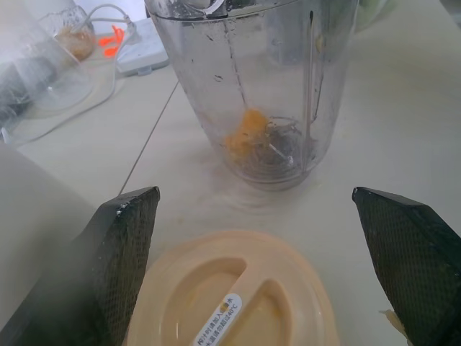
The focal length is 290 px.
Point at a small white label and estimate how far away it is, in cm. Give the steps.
Pixel: (223, 316)
Edges: (210, 316), (227, 328)
Span in the image = √((227 - 210)² + (328 - 316)²) = 21 px
True span ≈ 1.1 cm
Depth = focal length · true span / span in the image = 290 · 1.1 / 21 = 15.2 cm
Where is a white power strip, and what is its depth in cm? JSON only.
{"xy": [140, 58], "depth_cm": 44.9}
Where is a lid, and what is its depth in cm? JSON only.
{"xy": [233, 287], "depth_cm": 17.6}
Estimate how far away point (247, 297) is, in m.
0.171
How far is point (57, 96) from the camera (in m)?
0.454
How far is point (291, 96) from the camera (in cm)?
16.5
